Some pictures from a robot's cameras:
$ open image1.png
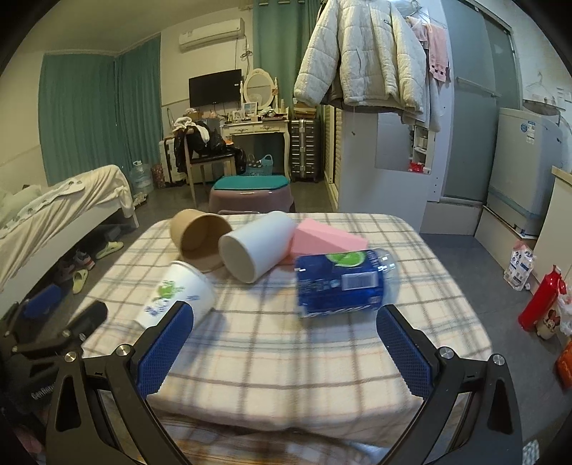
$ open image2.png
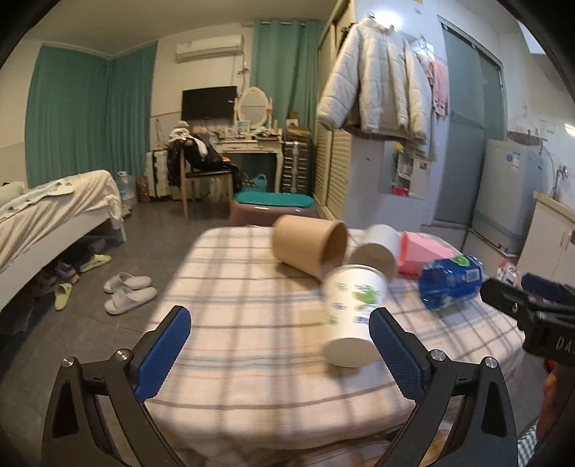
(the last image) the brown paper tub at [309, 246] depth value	27.1 centimeters.
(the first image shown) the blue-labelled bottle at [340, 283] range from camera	20.4 centimeters.
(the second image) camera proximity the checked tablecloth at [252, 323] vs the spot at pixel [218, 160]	The checked tablecloth at [252, 323].
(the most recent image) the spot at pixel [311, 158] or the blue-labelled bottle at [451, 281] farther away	The spot at pixel [311, 158].
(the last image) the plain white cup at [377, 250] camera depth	26.4 centimeters.
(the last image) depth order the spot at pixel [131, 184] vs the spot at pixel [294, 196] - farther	The spot at pixel [131, 184].
